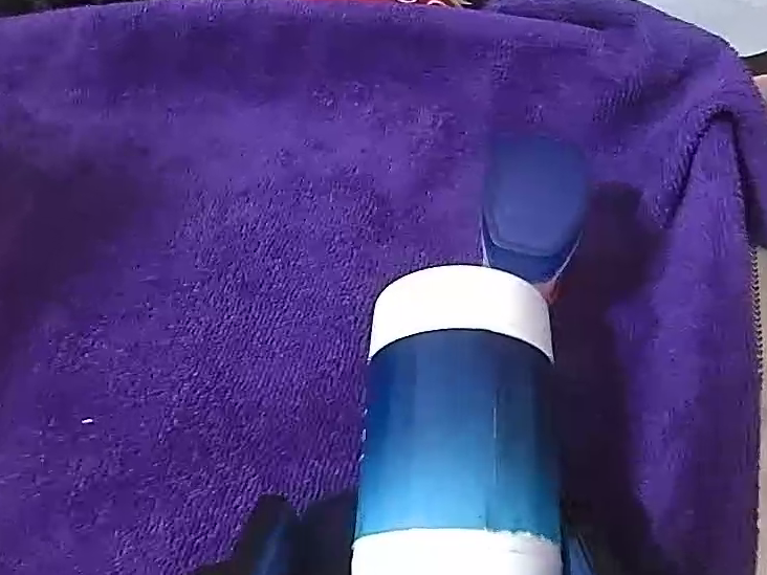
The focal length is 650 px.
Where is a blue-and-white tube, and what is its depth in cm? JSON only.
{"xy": [458, 504], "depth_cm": 9.6}
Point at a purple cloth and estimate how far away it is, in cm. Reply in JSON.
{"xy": [3, 423], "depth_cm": 14.1}
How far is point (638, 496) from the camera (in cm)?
12.5
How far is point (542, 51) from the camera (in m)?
0.15
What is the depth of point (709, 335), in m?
0.12
